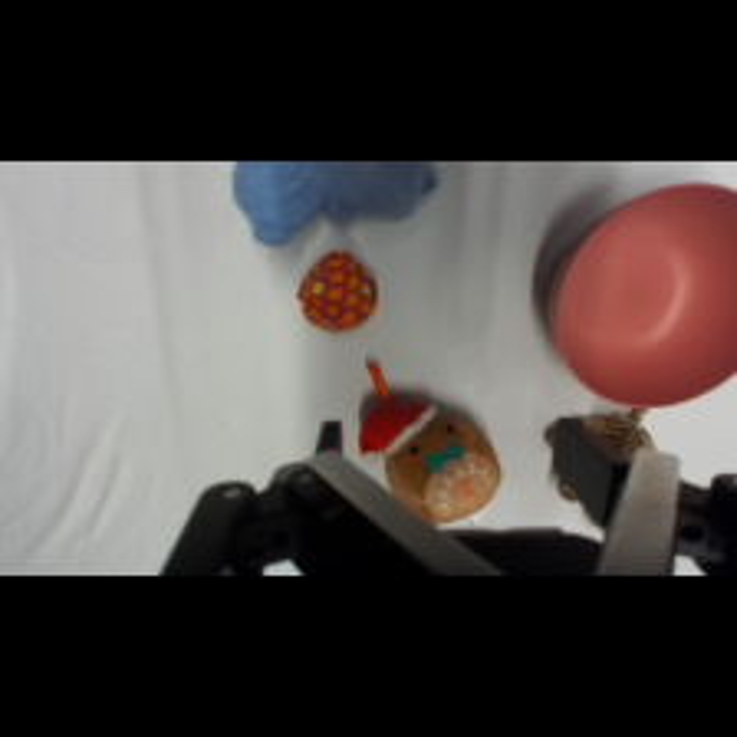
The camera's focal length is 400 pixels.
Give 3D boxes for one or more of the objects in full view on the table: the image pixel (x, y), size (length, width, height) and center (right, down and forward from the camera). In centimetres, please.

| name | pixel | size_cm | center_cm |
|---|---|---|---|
| gingerbread plush toy | [439, 465] | [14.2, 8.4, 8.3] | [4.9, 7.4, 36.9] |

